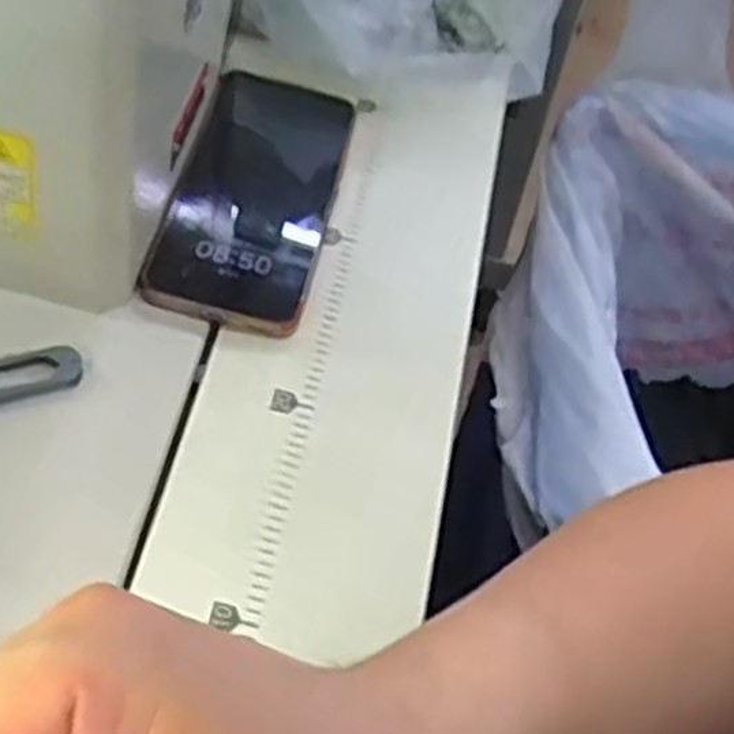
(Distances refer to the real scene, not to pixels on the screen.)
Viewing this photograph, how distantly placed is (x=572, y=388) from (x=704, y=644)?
34.9cm

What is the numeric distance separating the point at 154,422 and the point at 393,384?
0.12m

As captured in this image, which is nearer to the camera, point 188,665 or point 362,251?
point 188,665

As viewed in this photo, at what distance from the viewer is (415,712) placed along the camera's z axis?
0.23 m

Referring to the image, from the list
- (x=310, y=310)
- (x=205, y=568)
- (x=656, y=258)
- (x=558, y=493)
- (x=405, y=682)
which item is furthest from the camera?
(x=656, y=258)

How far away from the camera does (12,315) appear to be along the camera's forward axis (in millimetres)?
447

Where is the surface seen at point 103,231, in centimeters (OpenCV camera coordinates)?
(-10.7, -5.5, 40.7)

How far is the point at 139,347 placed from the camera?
454 millimetres

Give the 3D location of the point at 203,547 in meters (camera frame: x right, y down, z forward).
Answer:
(-0.065, 0.072, 0.409)

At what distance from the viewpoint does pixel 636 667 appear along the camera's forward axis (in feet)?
0.97

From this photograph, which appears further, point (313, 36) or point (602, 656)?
point (313, 36)

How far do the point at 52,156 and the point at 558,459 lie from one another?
1.244 feet

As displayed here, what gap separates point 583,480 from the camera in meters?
0.63

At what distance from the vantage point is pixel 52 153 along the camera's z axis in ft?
1.21

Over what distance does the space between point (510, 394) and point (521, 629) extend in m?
0.43

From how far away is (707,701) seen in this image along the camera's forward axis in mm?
315

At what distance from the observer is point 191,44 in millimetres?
513

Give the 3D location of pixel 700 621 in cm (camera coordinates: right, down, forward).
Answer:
(9.8, 7.4, 31.2)

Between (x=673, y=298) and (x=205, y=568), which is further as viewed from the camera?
(x=673, y=298)

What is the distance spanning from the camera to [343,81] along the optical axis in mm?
540

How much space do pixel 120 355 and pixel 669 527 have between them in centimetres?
24.2

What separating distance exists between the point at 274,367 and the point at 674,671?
0.713 feet

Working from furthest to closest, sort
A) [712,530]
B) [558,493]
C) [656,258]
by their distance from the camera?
[656,258] → [558,493] → [712,530]
